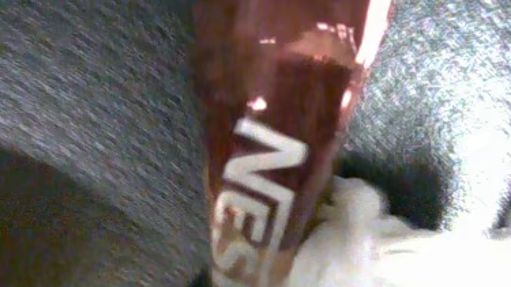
Of the two sideways gaps around the crumpled napkin near x=405, y=276, is the gap to the left border the larger one?
yes
Relative to the crumpled napkin near x=405, y=276, is the camera's pointing error a leftward one?
yes
